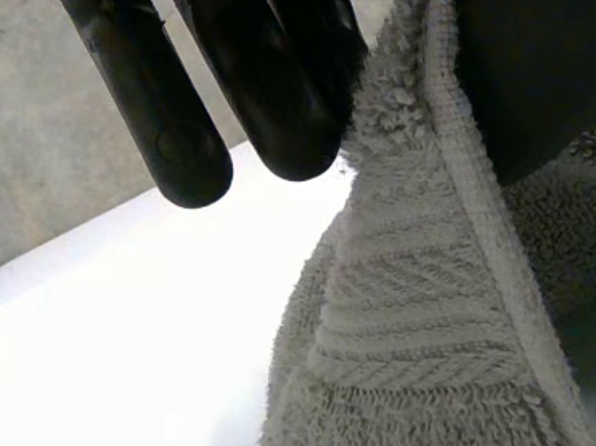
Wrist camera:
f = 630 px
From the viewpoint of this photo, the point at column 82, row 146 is 683 mm away.
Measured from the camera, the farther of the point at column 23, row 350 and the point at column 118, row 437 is the point at column 23, row 350.
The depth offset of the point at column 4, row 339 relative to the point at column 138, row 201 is -206 mm.
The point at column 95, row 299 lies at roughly 460 mm from the camera.
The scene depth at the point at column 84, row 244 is 605 mm.
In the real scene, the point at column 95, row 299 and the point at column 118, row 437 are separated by 179 mm, point to point.
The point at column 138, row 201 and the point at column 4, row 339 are 235 mm apart.
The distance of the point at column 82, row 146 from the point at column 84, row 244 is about 130 mm.
